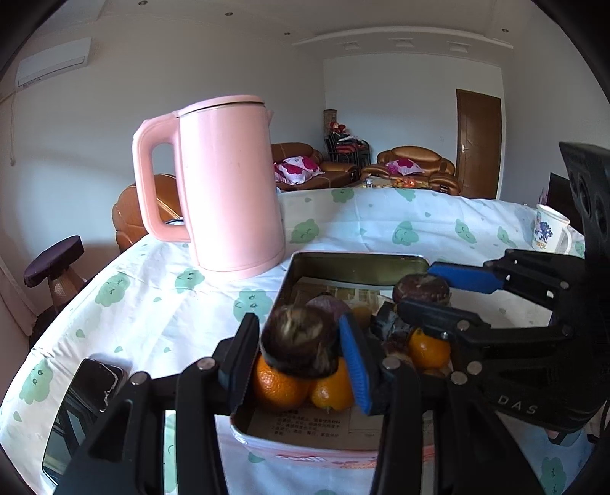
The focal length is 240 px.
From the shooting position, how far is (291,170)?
2643mm

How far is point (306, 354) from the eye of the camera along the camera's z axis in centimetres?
10.1

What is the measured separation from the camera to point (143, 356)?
0.591 feet

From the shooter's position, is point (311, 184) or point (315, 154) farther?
point (315, 154)

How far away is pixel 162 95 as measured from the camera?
5.394 feet

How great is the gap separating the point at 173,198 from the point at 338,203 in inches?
38.97

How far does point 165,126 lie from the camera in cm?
20.5

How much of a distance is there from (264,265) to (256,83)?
340.3cm

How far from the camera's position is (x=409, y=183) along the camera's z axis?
6.429 feet

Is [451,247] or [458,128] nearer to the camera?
[451,247]

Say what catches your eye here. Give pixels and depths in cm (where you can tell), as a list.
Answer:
- pink kettle [225,187]: 24.9 cm
- dark brown round fruit [299,344]: 10.4 cm
- tabletop [160,304]: 25.2 cm
- tin tray [358,262]: 25.3 cm
- phone [82,403]
- printed mug [549,232]

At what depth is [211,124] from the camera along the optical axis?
211 millimetres

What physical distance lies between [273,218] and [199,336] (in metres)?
0.178

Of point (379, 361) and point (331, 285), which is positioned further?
point (331, 285)

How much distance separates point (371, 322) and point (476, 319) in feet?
0.330

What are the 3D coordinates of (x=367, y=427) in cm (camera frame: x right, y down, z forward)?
(4.7, 11.5, 12.5)

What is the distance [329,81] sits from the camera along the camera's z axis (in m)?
3.669

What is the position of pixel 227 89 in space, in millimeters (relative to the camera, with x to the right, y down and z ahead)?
(-897, -2152, 2247)
